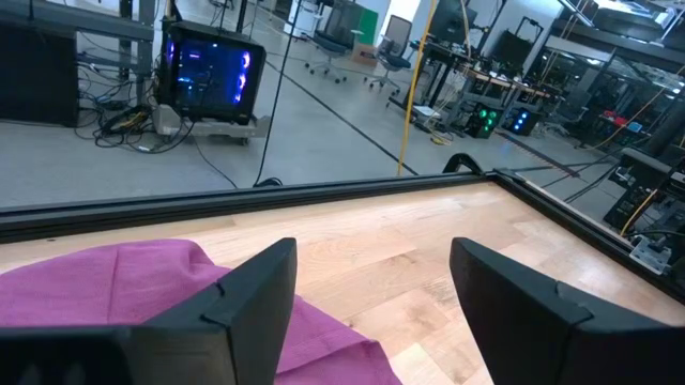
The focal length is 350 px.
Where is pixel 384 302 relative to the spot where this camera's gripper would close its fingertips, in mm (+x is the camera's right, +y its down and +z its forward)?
(28, 84, 228)

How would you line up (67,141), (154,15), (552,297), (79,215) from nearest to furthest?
(552,297)
(79,215)
(67,141)
(154,15)

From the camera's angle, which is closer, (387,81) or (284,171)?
(284,171)

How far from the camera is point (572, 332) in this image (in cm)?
5.8

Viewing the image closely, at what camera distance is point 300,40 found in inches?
208.63

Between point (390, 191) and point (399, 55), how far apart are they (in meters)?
4.709

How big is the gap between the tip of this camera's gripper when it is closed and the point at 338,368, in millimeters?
162

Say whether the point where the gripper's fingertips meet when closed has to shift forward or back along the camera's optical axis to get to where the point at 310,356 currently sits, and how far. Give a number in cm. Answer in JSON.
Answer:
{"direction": "forward", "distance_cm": 12.1}

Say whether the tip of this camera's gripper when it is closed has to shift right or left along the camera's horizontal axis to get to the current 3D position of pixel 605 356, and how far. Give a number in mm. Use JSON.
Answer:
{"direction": "right", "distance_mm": 29}

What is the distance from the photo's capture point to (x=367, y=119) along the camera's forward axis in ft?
12.424

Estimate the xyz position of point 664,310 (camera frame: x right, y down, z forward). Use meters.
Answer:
(0.478, 0.172, 0.514)

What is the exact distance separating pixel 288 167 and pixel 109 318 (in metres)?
2.115

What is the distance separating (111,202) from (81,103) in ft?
7.953

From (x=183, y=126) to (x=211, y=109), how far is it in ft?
0.721

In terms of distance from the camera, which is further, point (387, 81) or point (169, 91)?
point (387, 81)

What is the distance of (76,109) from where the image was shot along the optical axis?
190.8 centimetres

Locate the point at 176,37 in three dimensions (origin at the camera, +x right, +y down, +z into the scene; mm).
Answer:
(-895, -837, 1815)

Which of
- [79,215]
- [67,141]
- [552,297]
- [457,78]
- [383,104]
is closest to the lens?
[552,297]

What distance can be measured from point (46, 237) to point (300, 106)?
130.59 inches

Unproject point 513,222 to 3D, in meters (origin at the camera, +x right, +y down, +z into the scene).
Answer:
(0.298, 0.048, 0.613)

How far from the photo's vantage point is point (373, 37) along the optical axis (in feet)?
15.961

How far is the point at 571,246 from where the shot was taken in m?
0.612

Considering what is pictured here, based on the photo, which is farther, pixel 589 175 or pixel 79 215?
pixel 589 175

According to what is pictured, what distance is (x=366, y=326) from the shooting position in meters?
0.304

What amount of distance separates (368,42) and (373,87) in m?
0.639

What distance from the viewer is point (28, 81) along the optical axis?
1740 millimetres

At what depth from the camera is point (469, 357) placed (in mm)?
312
